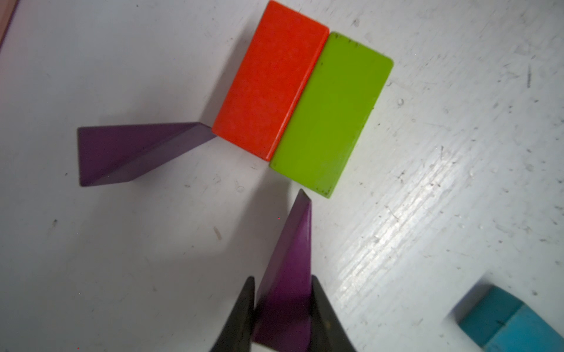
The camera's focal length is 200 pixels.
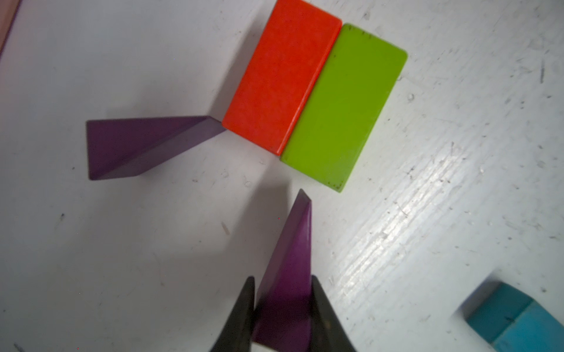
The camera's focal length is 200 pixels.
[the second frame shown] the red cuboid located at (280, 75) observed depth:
8.4 centimeters
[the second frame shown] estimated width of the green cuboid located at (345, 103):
2.9 centimeters
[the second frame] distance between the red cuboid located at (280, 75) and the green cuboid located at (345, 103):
2.9 centimeters
